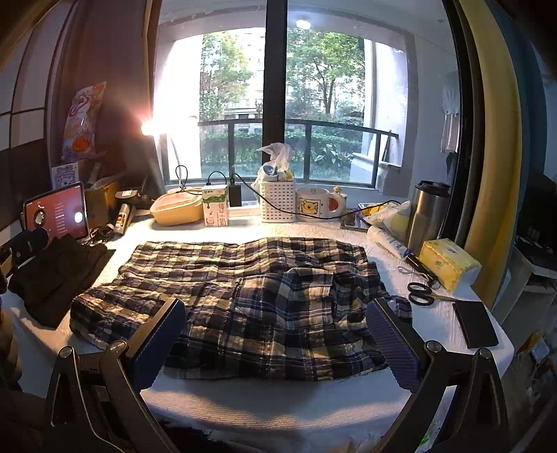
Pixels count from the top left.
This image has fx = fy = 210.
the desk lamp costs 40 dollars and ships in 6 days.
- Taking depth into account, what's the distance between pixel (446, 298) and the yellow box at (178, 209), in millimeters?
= 646
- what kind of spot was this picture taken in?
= it's an indoor spot with a white table right by a big window.
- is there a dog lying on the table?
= no, there isn't
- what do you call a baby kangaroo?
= a joey
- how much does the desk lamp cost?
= the desk lamp costs 40 dollars.
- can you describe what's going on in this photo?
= a dark plaid shirt is spread out on a white table, with a mug, a white holder of tissues, a tumbler, scissors and other odds and ends around it. behind the table there's a large window with green trees outside and curtains at the sides. two dark gripper fingers reach in from the bottom of the picture.
